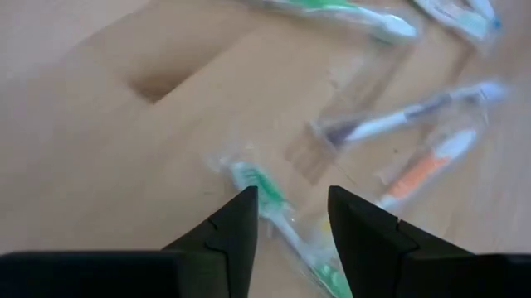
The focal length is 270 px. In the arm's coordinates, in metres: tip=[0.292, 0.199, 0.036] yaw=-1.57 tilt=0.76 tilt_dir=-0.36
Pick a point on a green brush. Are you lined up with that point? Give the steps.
Green brush: at (274, 206)
Where the gripper would land if lowered vertically: (266, 206)
Offset right in the picture ≈ 0.005 m
Offset up in the picture ≈ 0.000 m
Picture right, in the arm's axes = (cos(yaw), sin(yaw)) = (cos(-1.57), sin(-1.57)) = (0.001, -1.000)
Picture up, in the arm's axes = (-sin(yaw), cos(yaw)) = (1.000, 0.001)
Move = offset right × picture right + offset up × picture up = 0.005 × (0.001, -1.000) + 0.000 × (1.000, 0.001) = (0.000, -0.005) m
Target = tip + move = (0.292, 0.199) + (0.000, -0.005) = (0.292, 0.194) m
Distance to move = √(0.000² + (-0.005)²) = 0.005 m
Lined up (within 0.02 m)? 0.005 < 0.02, so yes
